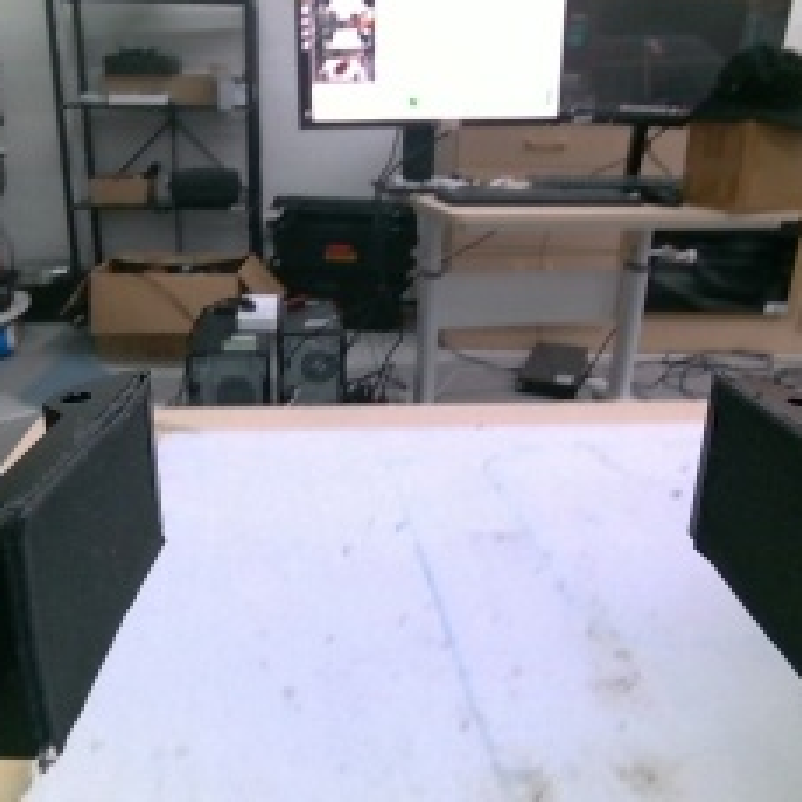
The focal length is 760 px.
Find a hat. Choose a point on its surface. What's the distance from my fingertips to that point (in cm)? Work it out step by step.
Where the fingertips would meet: at (418, 432), depth ≈ 11.4 cm
Hat: at (765, 85), depth ≈ 154.4 cm
Forward = object depth - fingertip depth = 154.4 - 11.4 = 143.0 cm
Right of the fingertips ≈ 83.1 cm
Down from the fingertips ≈ -61.3 cm
Total distance = √(forward² + right² + down²) = √(143.0² + 83.1² + (-61.3)²) = 176.4 cm
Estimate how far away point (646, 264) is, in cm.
200.8
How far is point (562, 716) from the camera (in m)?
0.248
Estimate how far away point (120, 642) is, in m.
0.279
